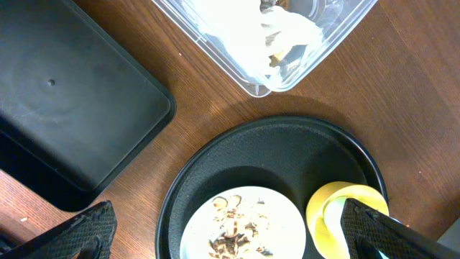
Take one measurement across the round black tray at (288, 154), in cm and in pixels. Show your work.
True span: about 30.4 cm
Edges: (163, 204), (363, 148)
Span in the image = sqrt((363 - 163)^2 + (204 - 148)^2) = 208 px
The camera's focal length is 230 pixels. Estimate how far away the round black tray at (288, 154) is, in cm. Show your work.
Distance = focal length * true span / span in the image = 230 * 30.4 / 208 = 33.6 cm
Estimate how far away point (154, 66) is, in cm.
30.1
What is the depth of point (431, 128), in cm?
39.4
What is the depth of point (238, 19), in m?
0.26
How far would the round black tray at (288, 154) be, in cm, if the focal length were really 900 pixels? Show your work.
Distance = focal length * true span / span in the image = 900 * 30.4 / 208 = 131.5 cm
